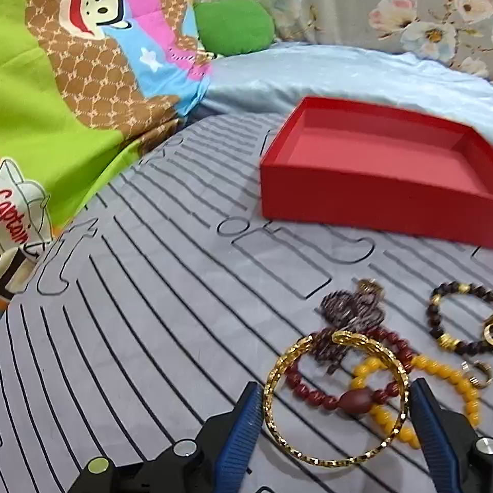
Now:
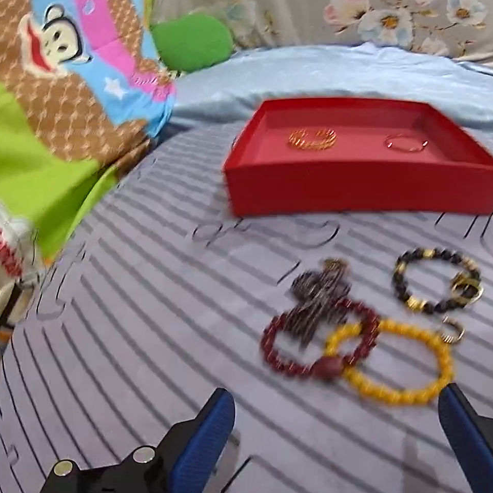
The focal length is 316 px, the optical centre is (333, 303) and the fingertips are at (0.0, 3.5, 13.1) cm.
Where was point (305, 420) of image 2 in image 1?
[325, 454]
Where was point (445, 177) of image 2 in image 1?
[487, 211]
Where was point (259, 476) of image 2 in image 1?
out of view
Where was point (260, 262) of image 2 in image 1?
[288, 272]
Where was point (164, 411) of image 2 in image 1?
[168, 423]
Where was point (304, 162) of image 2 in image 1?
[344, 171]
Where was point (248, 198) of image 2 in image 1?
[281, 199]
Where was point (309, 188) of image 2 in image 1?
[349, 200]
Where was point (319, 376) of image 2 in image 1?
[345, 410]
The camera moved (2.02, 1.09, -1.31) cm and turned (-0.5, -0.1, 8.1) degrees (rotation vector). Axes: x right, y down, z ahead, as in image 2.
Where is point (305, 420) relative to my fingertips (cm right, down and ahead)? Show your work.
In image 1: (325, 454)
Lens distortion: large, but it has little effect on this depth
With the camera's turn undone = (325, 454) rotated by (0.5, 0.1, -8.1) degrees = (347, 450)
Disparity in x = 347 - 305 = 42 px
Pixels from centre = 347 - 333 = 14 px
Depth = (focal length · move right - pixels from centre · move ahead) / disparity = (316 · 2.02 - 14 · (-1.31)) / 42 = (638.32 - (-18.34)) / 42 = 656.66 / 42 = 15.6 cm
Right of the camera ≈ -1.5 cm
Down from the camera ≈ 6.1 cm
Offset = (right, down, depth) - fingertips = (-1.5, 6.1, 15.6) - (0.0, 3.5, 13.1) = (-1.5, 2.6, 2.5) cm
Between the fingers? no
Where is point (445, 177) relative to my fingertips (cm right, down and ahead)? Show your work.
In image 1: (487, 211)
Lens distortion: too large to triangulate
Depth ≈ 23.3 cm
Right of the camera ≈ 9.1 cm
Down from the camera ≈ -10.3 cm
Offset = (right, down, depth) - fingertips = (9.1, -10.3, 23.3) - (0.0, 3.5, 13.1) = (9.1, -13.8, 10.2) cm
Between the fingers? no
